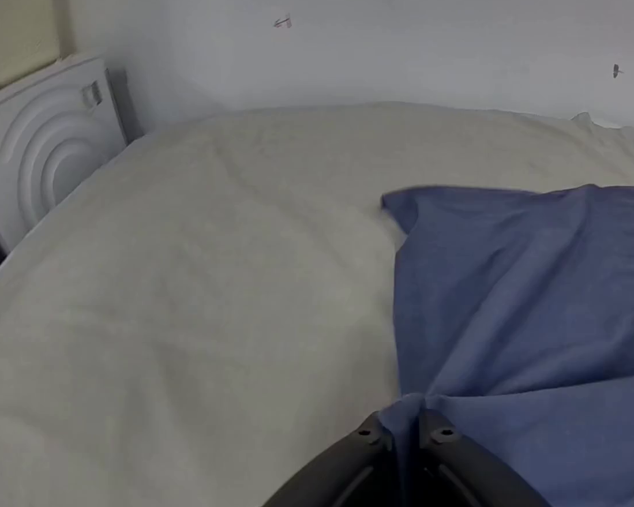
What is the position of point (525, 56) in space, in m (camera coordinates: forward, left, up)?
(0.669, -0.532, 0.563)

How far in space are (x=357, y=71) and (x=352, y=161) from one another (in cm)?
51.0

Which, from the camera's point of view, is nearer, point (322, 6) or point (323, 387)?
point (323, 387)

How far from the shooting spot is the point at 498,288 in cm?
21.6

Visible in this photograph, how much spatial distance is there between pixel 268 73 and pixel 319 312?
2.897 feet

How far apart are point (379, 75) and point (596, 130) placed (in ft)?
1.982

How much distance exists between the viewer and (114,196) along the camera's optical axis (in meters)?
0.568

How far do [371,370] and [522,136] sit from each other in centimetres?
56.6

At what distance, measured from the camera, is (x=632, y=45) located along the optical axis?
511 millimetres

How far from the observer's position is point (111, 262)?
1.288 ft

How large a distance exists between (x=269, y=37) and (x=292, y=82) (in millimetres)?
157

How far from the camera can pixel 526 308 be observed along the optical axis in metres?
0.198

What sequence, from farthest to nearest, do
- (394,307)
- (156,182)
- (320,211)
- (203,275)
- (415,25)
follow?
(415,25) > (156,182) > (320,211) > (203,275) > (394,307)

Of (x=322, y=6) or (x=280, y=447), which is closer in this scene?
(x=280, y=447)

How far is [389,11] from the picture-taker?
2.347ft

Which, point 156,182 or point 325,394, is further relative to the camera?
point 156,182

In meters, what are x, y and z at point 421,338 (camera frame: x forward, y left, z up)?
(0.215, -0.072, -0.060)

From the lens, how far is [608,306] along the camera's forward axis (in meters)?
0.178

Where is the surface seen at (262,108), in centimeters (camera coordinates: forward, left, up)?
(89.9, 17.4, 41.3)

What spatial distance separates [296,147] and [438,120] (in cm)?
31.1

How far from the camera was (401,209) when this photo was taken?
0.358 metres

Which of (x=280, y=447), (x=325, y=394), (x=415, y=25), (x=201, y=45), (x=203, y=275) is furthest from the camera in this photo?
(x=201, y=45)

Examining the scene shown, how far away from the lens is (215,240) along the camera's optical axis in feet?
1.244
